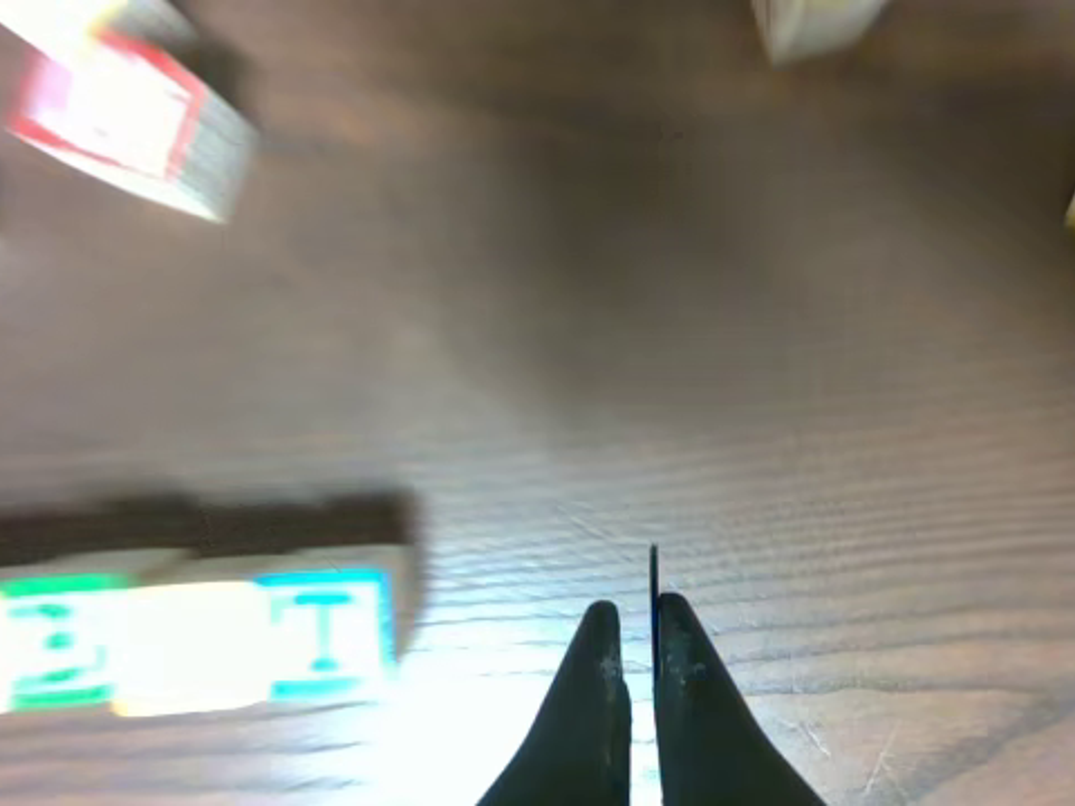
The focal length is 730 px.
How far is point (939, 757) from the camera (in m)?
0.218
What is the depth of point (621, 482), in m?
0.214
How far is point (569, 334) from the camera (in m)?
0.214
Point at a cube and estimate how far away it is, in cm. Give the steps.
Pixel: (332, 645)
Endpoints: (323, 572), (329, 698)
Apparent size = √((329 - 323)² + (698 - 572)²) = 126 px
True size ≈ 3.1 cm
Depth = focal length × true size / apparent size = 730 × 3.1 / 126 = 18.0 cm
